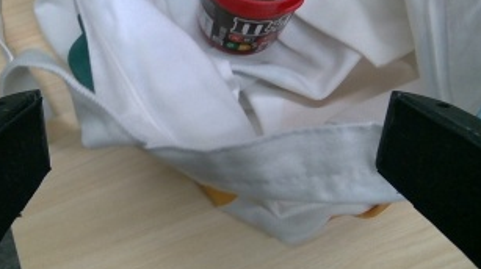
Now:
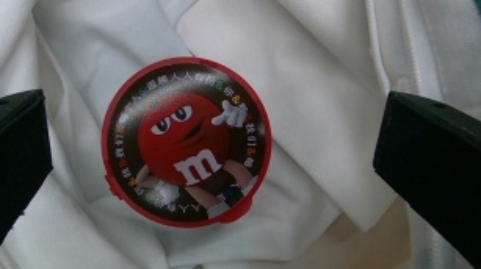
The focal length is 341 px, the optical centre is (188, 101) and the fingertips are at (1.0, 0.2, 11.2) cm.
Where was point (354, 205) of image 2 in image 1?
[371, 50]
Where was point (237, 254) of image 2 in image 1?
[280, 78]
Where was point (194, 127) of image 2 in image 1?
out of view
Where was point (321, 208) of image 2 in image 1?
[344, 61]
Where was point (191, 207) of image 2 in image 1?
out of view
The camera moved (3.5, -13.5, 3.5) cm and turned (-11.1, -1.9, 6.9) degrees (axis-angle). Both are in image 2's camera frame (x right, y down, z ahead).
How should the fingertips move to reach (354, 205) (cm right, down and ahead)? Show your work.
Same point in image 1: (371, 50)
Lens distortion: small
Without the rotation = (371, 50) rotated by (11.1, 1.9, -6.9) degrees = (385, -47)
Shift in y = -47 − 205 = -252 px
Pixels from centre = -47 − 101 = -148 px
Depth = (focal length × move down − pixels from centre × move ahead) / shift = (341 × (-13.5) − (-148) × 3.5) / (-252) = (-4603.5 − (-518)) / (-252) = -4085.5 / (-252) = 16.2 cm
Right of the camera = (x − centre x) × depth / focal length = (354 − 188) × 16.2 / 341 = 7.9 cm
Down from the camera = (y − centre y) × depth / focal length = (205 − 101) × 16.2 / 341 = 4.9 cm
From the fingertips = (right, down, depth) − fingertips = (7.9, 4.9, 16.2) − (1.0, 0.2, 11.2) = (6.9, 4.7, 5.0) cm
Between the fingers? no
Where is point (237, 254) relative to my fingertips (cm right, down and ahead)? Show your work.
Same point in image 1: (280, 78)
Lens distortion: small
Without the rotation = (280, 78) rotated by (11.1, 1.9, -6.9) degrees = (288, -3)
Shift in y = -3 − 254 = -257 px
Pixels from centre = -3 − 101 = -104 px
Depth = (focal length × move down − pixels from centre × move ahead) / shift = (341 × (-13.5) − (-104) × 3.5) / (-257) = (-4603.5 − (-364)) / (-257) = -4239.5 / (-257) = 16.5 cm
Right of the camera = (x − centre x) × depth / focal length = (237 − 188) × 16.5 / 341 = 2.4 cm
Down from the camera = (y − centre y) × depth / focal length = (254 − 101) × 16.5 / 341 = 7.4 cm
From the fingertips = (right, down, depth) − fingertips = (2.4, 7.4, 16.5) − (1.0, 0.2, 11.2) = (1.4, 7.2, 5.3) cm
Between the fingers? no
